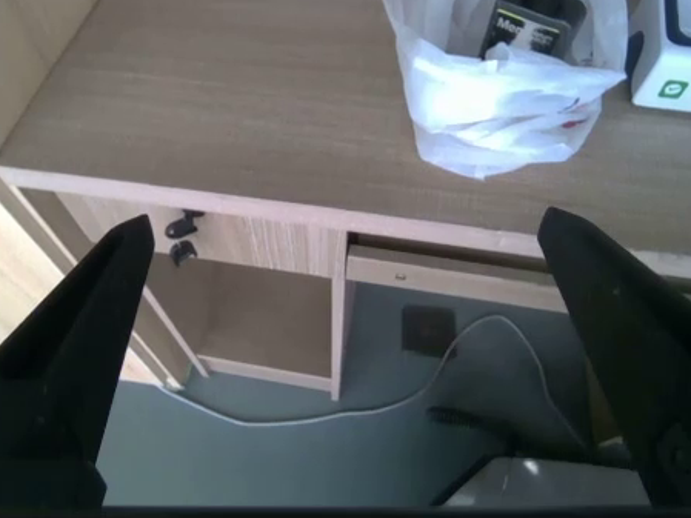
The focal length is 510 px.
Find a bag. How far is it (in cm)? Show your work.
Pixel: (507, 108)
Edges: (402, 72), (624, 72)
Size in the image = 624 - 402 = 222 px
True size: about 15.6 cm
Depth = focal length * true size / size in the image = 510 * 15.6 / 222 = 35.8 cm
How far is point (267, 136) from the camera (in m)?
0.43
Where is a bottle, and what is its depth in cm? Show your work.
Pixel: (537, 16)
Edges: (493, 11), (585, 11)
Size in the image = 585 - 493 = 92 px
True size: about 6.3 cm
Depth = focal length * true size / size in the image = 510 * 6.3 / 92 = 34.9 cm
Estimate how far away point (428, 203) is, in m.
0.39
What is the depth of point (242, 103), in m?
0.45
